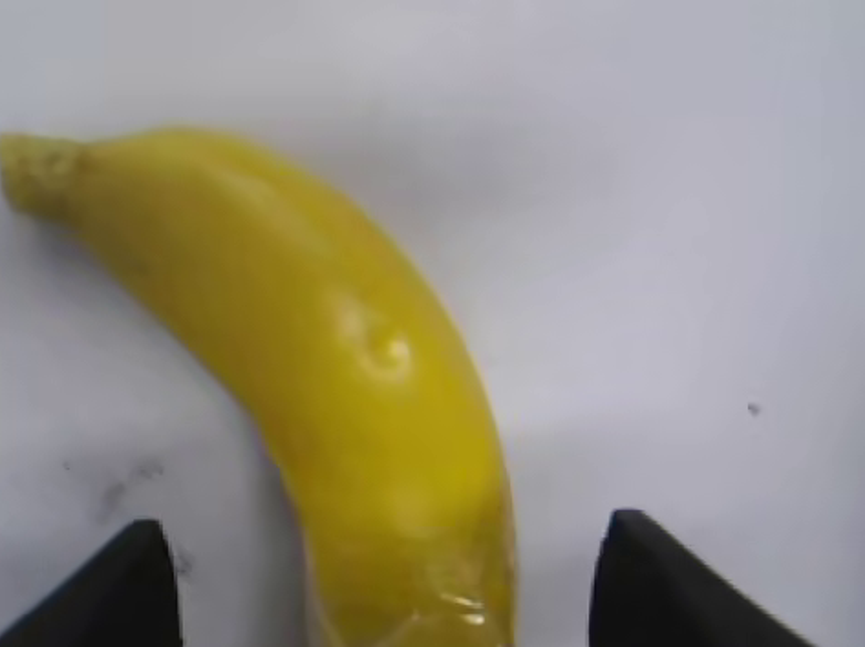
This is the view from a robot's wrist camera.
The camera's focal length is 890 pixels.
Q: lateral/vertical alignment correction for the banana at column 363, row 459
Tell me briefly.
A: 0 inches left and 1 inch up, then it's aligned.
